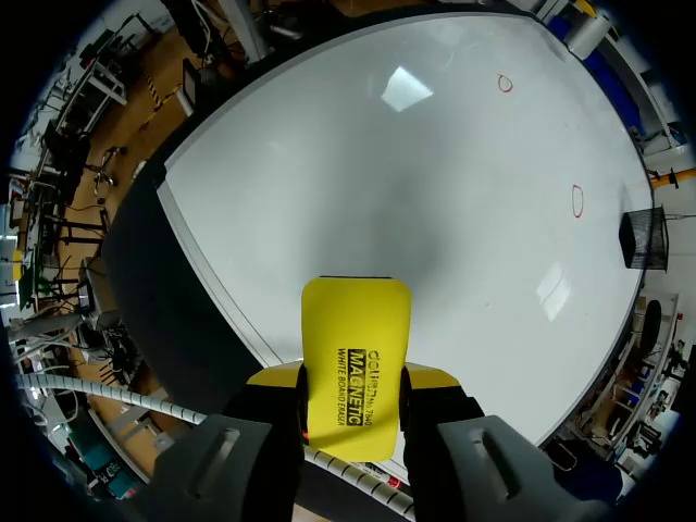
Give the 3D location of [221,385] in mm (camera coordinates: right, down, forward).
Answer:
(-126, 114, 171)

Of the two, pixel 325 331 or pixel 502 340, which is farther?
pixel 502 340

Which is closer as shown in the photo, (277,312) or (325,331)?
(325,331)

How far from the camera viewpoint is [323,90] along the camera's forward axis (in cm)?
16.4

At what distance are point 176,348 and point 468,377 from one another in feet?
0.926

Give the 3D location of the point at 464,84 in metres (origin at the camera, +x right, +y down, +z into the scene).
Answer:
(0.116, -0.190, 0.162)

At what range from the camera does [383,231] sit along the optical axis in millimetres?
167

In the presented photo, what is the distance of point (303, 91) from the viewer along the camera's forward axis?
0.164 metres

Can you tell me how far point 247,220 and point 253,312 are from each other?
0.074 m

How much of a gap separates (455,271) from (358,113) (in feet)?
0.504

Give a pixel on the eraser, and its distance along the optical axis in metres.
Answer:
(357, 325), 0.090 metres

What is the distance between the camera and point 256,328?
0.169 m

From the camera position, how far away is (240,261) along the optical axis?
0.551 ft

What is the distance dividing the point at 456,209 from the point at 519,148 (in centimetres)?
11.2

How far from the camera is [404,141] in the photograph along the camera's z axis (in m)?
0.165

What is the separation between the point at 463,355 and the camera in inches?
6.62

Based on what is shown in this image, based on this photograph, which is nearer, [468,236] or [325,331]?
[325,331]

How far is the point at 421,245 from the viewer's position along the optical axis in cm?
16.7
